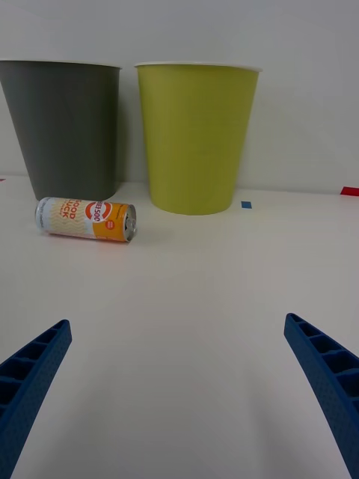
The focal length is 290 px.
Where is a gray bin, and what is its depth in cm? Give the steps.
Pixel: (66, 130)
Opposite edges: (15, 129), (116, 132)
Size in the image = √((116 - 15)² + (132 - 129)²) = 101 px
Actual size ≈ 16.8 cm
Depth = focal length × actual size / size in the image = 290 × 16.8 / 101 = 48.2 cm
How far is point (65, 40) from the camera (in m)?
0.558
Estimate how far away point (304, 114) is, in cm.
58.5
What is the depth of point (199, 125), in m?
0.441
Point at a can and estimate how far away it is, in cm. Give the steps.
Pixel: (66, 217)
Opposite edges: (35, 213), (135, 223)
Size in the image = √((135 - 35)² + (223 - 213)²) = 100 px
Actual size ≈ 14.0 cm
Depth = focal length × actual size / size in the image = 290 × 14.0 / 100 = 40.6 cm
